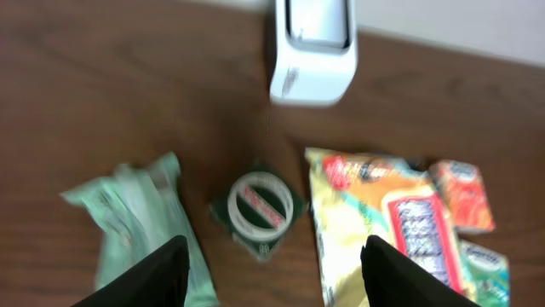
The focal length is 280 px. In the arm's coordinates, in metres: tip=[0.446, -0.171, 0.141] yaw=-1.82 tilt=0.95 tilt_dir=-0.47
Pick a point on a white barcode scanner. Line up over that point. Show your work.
White barcode scanner: at (315, 63)
Spot straight below the gripper: (216, 273)
Error right in the image ≈ 0.070 m
Error up in the image ≈ 0.188 m
Image right, in the arm's axes = (cos(yaw), sin(yaw)) = (cos(-1.82), sin(-1.82)) = (-0.247, -0.969)
Image up, in the arm's axes = (-sin(yaw), cos(yaw)) = (0.969, -0.247)
Move = error right × image right + error up × image up = 0.070 × (-0.247, -0.969) + 0.188 × (0.969, -0.247) = (0.165, -0.114) m
New position = tip + move = (0.446, -0.171) + (0.165, -0.114) = (0.611, -0.285) m
Length of the move = √(0.165² + (-0.114)²) = 0.201 m
Lined up before moving (within 0.02 m)? 0.201 ≥ 0.02, so no
